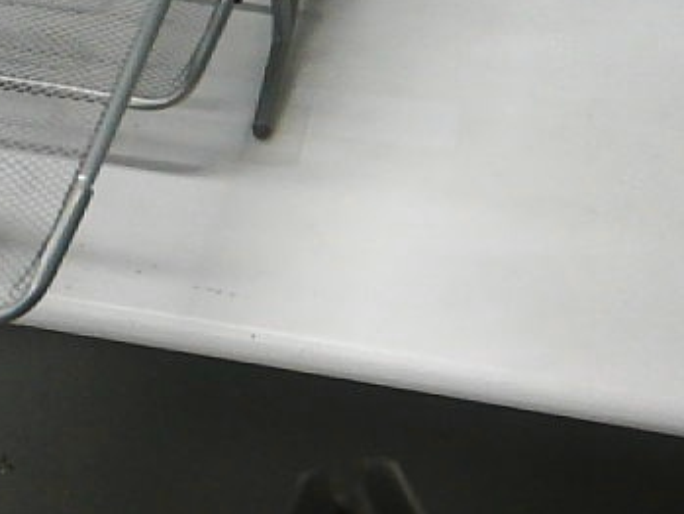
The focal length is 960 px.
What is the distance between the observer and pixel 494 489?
115.2 centimetres

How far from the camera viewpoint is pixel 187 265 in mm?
452

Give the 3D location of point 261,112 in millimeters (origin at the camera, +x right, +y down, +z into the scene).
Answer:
(-41, -73, 490)

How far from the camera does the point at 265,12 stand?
536 mm

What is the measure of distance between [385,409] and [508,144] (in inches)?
28.09

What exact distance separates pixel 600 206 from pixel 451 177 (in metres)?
0.073

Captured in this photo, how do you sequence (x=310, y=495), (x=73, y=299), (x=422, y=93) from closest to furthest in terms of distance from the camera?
(x=310, y=495) → (x=73, y=299) → (x=422, y=93)

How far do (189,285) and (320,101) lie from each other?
0.126m

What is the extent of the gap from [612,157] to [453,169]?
0.079 metres

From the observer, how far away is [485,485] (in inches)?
45.49

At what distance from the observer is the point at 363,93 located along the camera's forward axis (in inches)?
19.98

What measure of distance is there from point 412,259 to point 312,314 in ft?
0.179

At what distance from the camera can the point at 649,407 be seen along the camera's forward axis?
1.347ft

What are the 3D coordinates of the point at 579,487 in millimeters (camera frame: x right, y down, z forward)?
(283, 275, 1149)

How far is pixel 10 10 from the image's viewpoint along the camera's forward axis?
531 millimetres

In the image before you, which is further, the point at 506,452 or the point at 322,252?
the point at 506,452

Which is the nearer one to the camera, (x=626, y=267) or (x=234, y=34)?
(x=626, y=267)

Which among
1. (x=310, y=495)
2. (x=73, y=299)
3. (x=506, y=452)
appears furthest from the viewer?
(x=506, y=452)

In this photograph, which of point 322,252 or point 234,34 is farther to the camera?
point 234,34

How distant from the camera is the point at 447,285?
17.48 inches

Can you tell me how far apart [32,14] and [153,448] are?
30.45 inches

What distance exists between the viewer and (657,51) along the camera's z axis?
52.0cm

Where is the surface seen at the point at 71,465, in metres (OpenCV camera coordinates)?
(-0.337, 0.260, 1.200)
